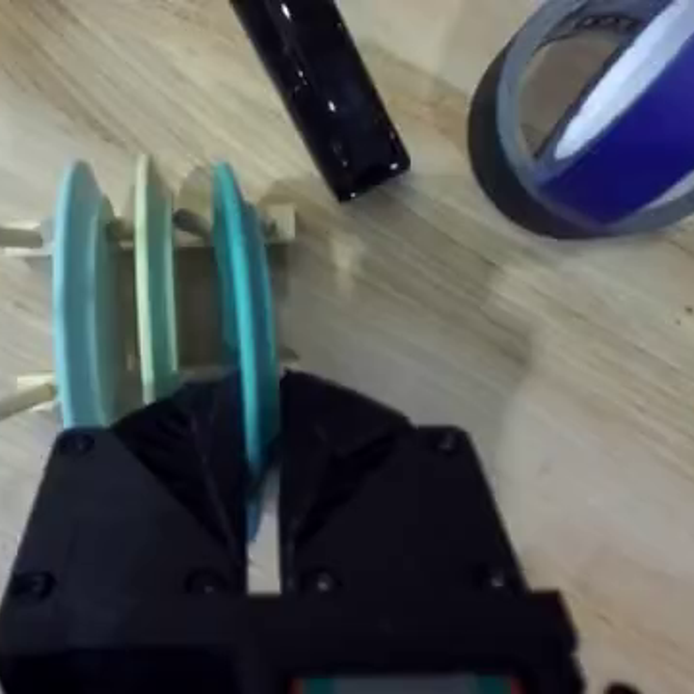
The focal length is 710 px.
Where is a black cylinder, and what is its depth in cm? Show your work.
Position in the image: (317, 89)
Edges: (284, 102), (364, 63)
Apparent size = √((364 − 284)² + (102 − 63)²) = 89 px
Actual size ≈ 3.7 cm
Distance = focal length × actual size ÷ apparent size = 710 × 3.7 ÷ 89 = 29.5 cm
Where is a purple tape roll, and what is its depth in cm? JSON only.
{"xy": [654, 97], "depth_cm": 18.7}
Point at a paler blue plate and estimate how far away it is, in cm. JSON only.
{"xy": [78, 290], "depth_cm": 21.2}
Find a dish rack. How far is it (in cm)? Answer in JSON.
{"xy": [18, 236], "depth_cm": 28.7}
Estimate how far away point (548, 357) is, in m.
0.309
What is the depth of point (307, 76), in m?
0.272
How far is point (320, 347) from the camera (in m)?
0.316
